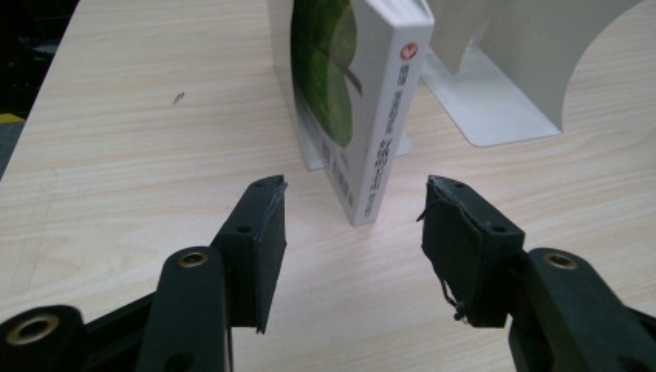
(1) Which of the surface at (471, 247) and the surface at (455, 126) is the camera farther from?
Solution: The surface at (455, 126)
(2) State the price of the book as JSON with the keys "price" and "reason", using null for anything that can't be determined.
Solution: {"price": null, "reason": "can't tell the price from the photo"}
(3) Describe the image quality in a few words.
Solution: Slightly soft and grainy, evenly lit
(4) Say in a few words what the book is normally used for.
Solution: Reading
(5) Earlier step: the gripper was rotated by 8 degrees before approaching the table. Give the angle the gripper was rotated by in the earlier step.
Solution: 8 degrees
(6) Is the surface at (229, 87) farther from the camera than the surface at (376, 310), or is it the other way around?
Solution: The surface at (229, 87)
(7) Is the surface at (42, 284) located more distant from the camera compared to the book seen at (364, 117)? Return a boolean.
Solution: True
